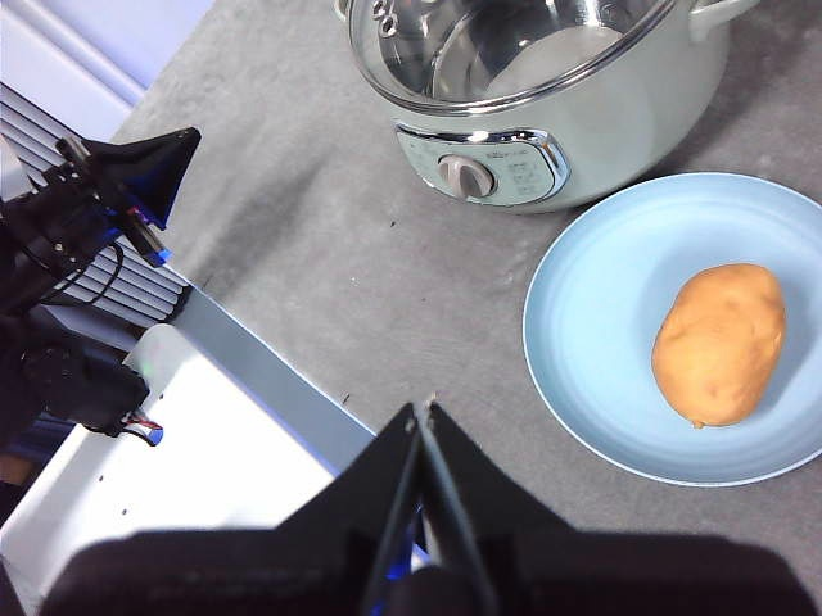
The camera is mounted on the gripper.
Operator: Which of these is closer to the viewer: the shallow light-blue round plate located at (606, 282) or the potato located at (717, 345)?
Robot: Comparing how far the shallow light-blue round plate located at (606, 282) and the potato located at (717, 345) are from the camera, the nearer is the potato.
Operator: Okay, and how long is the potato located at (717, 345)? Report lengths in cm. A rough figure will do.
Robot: Based on the photo, the length of the potato located at (717, 345) is estimated at 9 cm.
